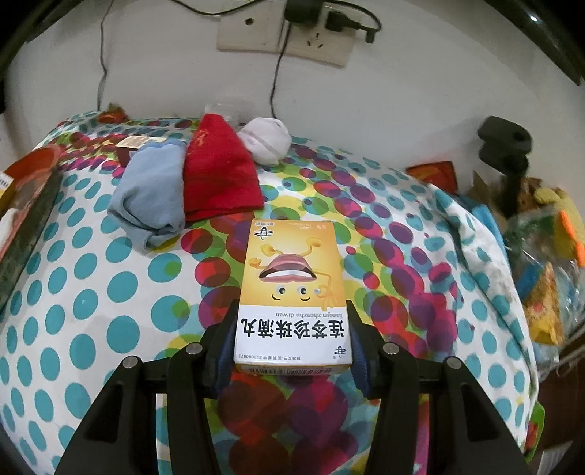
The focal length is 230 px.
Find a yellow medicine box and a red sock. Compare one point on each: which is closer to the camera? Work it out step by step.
Yellow medicine box: at (292, 289), depth ≈ 10.1 cm
Red sock: at (219, 175), depth ≈ 16.1 cm
Comparison: 10.1 < 16.1
Closer to the camera: yellow medicine box
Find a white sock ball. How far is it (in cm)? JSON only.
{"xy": [266, 141], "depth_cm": 19.6}
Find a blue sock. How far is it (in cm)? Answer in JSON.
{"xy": [150, 197], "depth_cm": 11.6}
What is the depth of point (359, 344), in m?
0.079
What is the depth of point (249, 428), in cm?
8.5
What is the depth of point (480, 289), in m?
0.169
